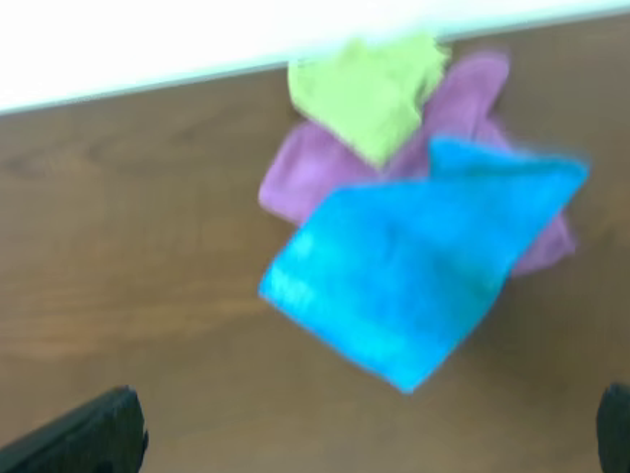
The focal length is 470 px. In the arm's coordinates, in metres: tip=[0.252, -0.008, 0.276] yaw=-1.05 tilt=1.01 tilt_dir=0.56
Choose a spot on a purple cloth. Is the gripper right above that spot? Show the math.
Purple cloth: pixel (317, 165)
Where the gripper would land: below the picture
Offset right in the picture ≈ -0.065 m
Offset up in the picture ≈ 0.317 m
Picture right, in the arm's axes = (cos(yaw), sin(yaw)) = (cos(-1.05), sin(-1.05)) = (0.498, -0.867)
Picture up, in the arm's axes = (-sin(yaw), cos(yaw)) = (0.867, 0.498)
Move = offset right × picture right + offset up × picture up = -0.065 × (0.498, -0.867) + 0.317 × (0.867, 0.498) = (0.242, 0.214) m
Target = tip + move = (0.252, -0.008) + (0.242, 0.214) = (0.494, 0.206) m
Distance to move = √(0.242² + 0.214²) = 0.323 m
Lined up (within 0.02 m)? 0.323 ≥ 0.02, so no
